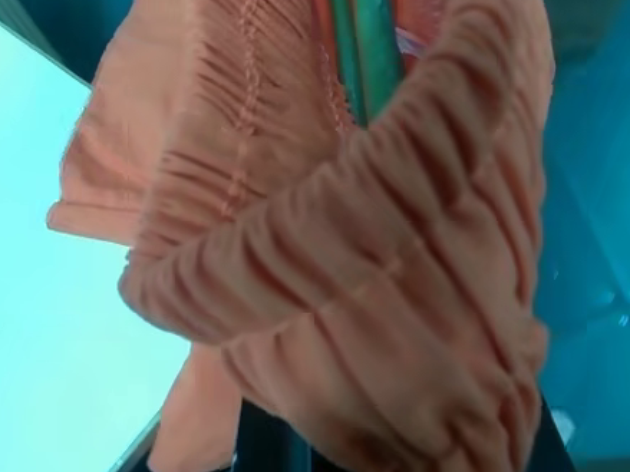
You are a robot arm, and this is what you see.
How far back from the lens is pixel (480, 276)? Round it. 7 centimeters
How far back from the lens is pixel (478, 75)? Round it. 7 centimeters
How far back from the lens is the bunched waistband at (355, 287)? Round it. 7 centimeters
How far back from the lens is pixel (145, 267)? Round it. 7 centimeters
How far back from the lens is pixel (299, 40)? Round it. 10 centimeters
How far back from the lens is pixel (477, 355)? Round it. 7 centimeters
